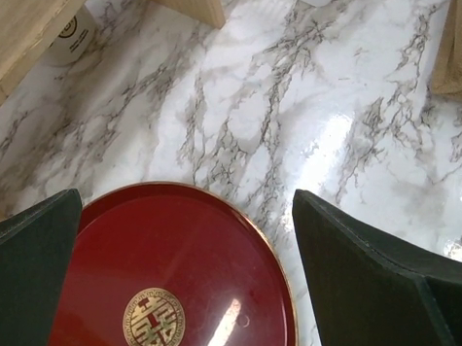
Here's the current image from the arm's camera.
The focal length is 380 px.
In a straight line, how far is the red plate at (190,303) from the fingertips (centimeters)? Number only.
29.5

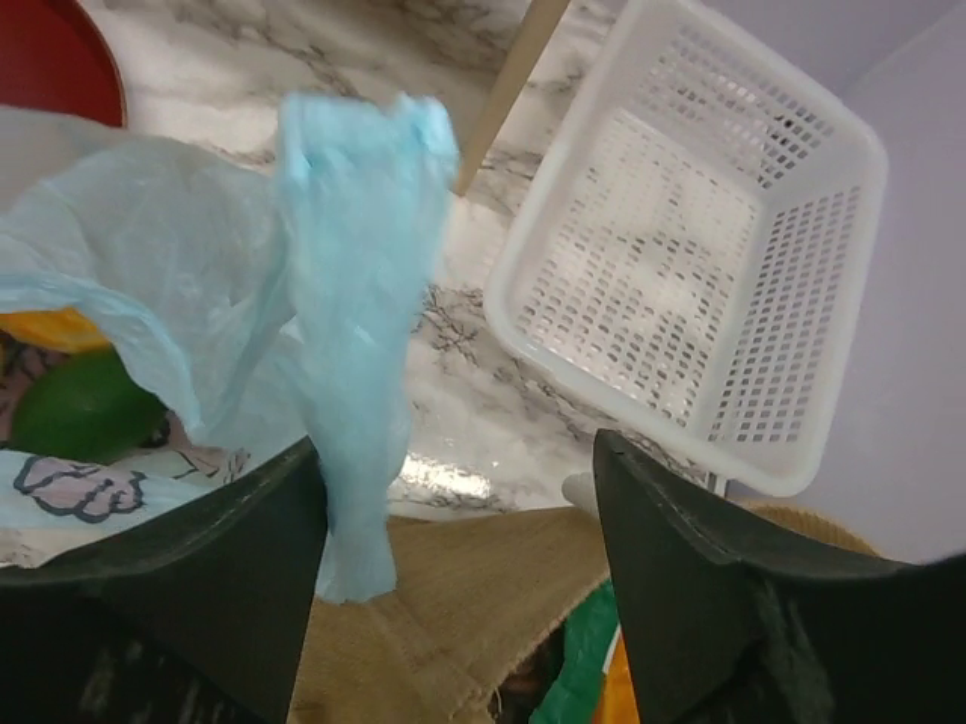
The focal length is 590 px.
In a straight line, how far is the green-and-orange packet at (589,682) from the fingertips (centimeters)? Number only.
17.3

